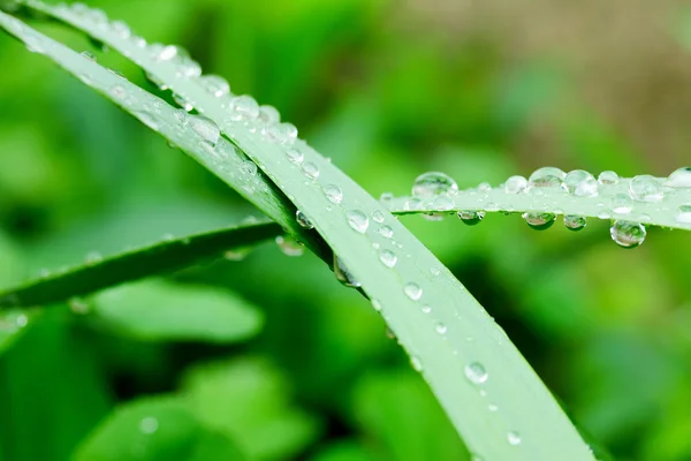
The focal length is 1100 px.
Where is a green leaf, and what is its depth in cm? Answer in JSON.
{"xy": [177, 312], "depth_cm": 12.7}
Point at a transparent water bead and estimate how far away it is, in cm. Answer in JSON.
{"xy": [434, 184], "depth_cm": 9.5}
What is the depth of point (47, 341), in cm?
12.5
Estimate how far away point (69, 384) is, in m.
0.12
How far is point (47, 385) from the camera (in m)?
0.12
